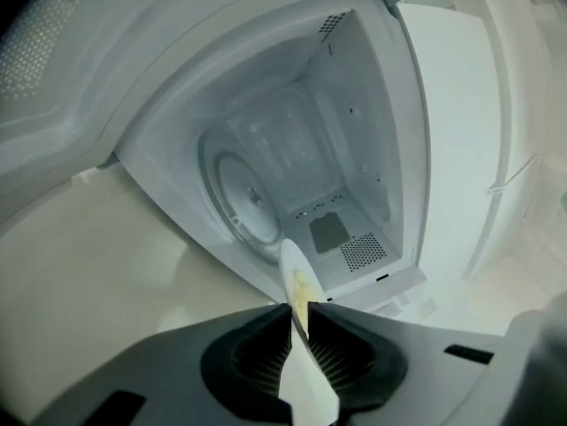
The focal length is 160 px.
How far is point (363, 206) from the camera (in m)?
0.33
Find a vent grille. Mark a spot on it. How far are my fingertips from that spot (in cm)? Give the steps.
Where the fingertips would meet: at (313, 299), depth ≈ 11.0 cm
Vent grille: at (364, 251), depth ≈ 25.6 cm
Forward = object depth − fingertip depth = 25.6 − 11.0 = 14.6 cm
Right of the fingertips ≈ 9.7 cm
Down from the fingertips ≈ -1.3 cm
Straight-line distance = √(forward² + right² + down²) = √(14.6² + 9.7² + (-1.3)²) = 17.6 cm
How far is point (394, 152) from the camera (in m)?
0.12
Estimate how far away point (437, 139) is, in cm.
10.3
